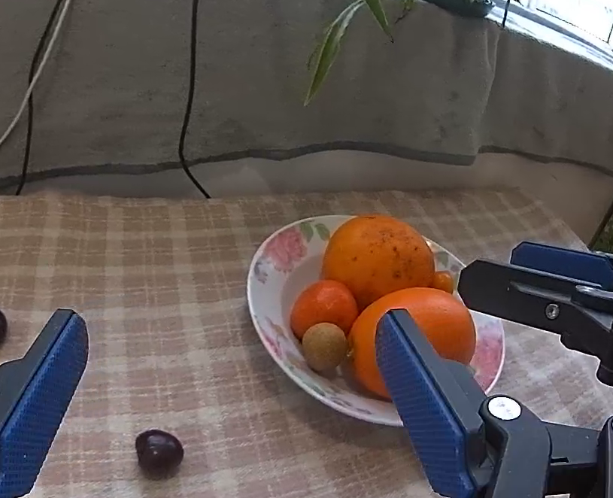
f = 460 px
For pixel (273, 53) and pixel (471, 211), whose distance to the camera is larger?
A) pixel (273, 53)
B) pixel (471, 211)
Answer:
B) pixel (471, 211)
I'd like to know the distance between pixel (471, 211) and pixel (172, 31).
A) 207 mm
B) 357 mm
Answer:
B) 357 mm
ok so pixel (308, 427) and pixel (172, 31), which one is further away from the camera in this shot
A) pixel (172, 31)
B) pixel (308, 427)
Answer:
A) pixel (172, 31)
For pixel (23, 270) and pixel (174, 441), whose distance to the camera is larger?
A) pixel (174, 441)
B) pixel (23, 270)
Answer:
B) pixel (23, 270)
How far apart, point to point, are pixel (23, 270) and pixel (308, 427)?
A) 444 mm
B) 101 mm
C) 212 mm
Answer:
C) 212 mm
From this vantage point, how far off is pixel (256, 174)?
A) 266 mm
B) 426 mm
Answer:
B) 426 mm
